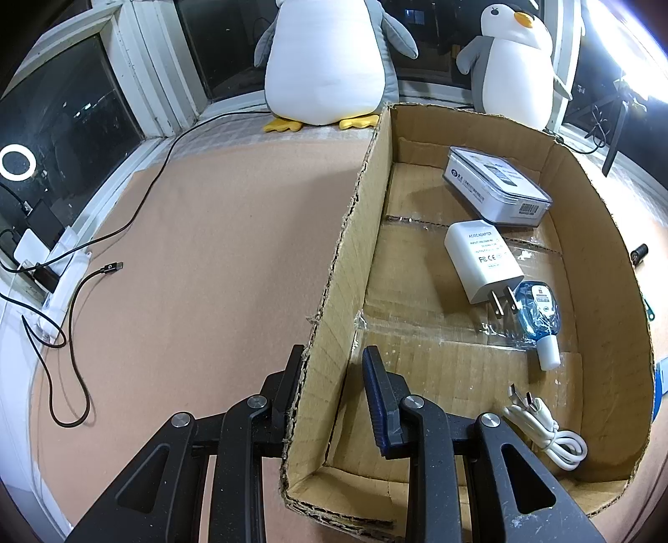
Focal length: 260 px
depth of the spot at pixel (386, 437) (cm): 6.9
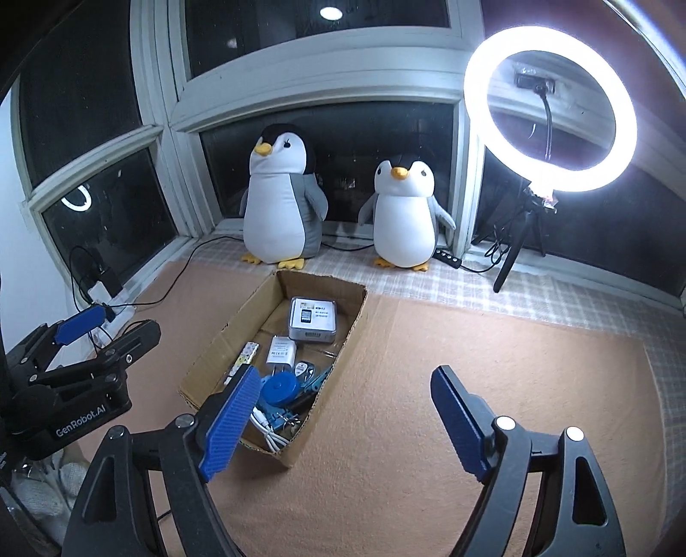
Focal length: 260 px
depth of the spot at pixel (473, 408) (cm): 7.9
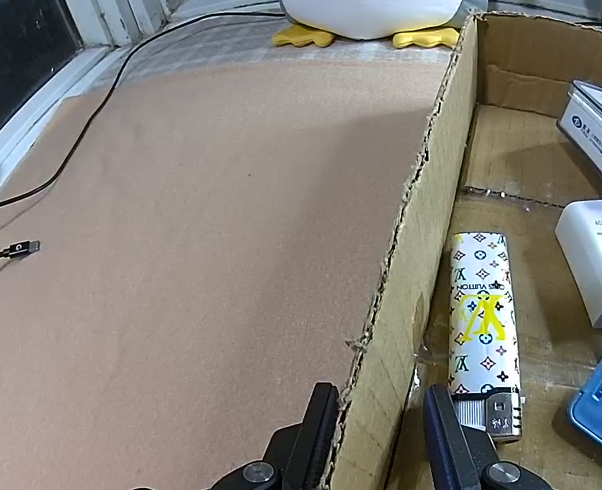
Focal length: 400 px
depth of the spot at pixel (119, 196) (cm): 24.3
